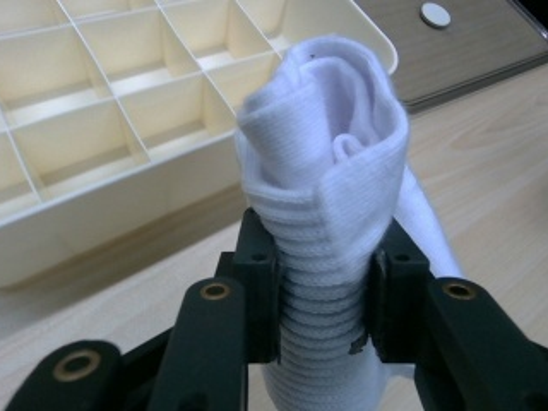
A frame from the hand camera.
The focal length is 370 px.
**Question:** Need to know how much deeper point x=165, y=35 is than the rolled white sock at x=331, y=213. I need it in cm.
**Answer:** About 19.5 cm

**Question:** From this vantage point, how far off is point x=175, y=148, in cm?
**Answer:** About 26.9 cm

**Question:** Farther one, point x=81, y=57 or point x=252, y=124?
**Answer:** Point x=81, y=57

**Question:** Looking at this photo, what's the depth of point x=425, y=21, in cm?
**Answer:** About 40.3 cm

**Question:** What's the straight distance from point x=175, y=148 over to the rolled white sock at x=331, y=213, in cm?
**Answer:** About 21.1 cm

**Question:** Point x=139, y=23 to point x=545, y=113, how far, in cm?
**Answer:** About 40.0 cm

